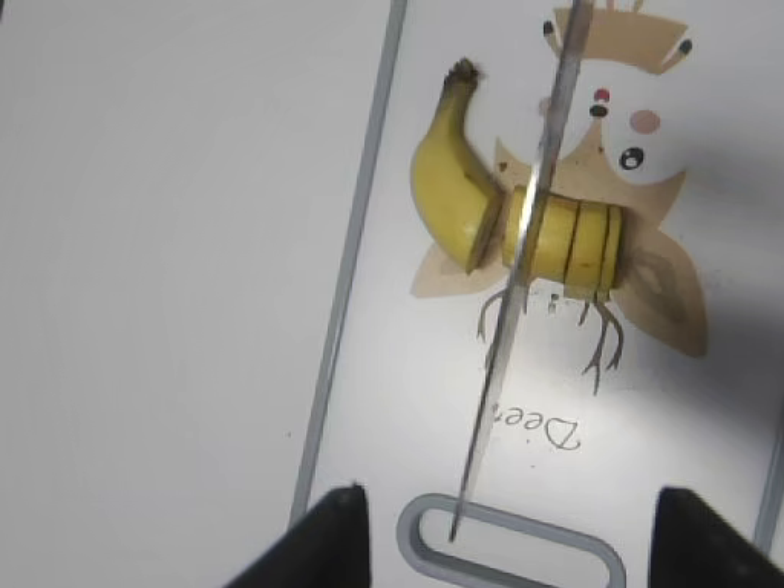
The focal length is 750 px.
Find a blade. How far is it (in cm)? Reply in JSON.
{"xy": [539, 184], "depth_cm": 32.9}
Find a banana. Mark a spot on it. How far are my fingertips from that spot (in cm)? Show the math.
Where the fingertips would meet: at (508, 548), depth ≈ 12.0 cm
Banana: at (457, 195), depth ≈ 32.0 cm
Forward = object depth − fingertip depth = 32.0 − 12.0 = 20.0 cm
Right of the fingertips ≈ -1.8 cm
Down from the fingertips ≈ -9.7 cm
Distance = √(forward² + right² + down²) = √(20.0² + (-1.8)² + (-9.7)²) = 22.3 cm
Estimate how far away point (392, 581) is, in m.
0.367
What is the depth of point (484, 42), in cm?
34.5
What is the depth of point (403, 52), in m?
0.353
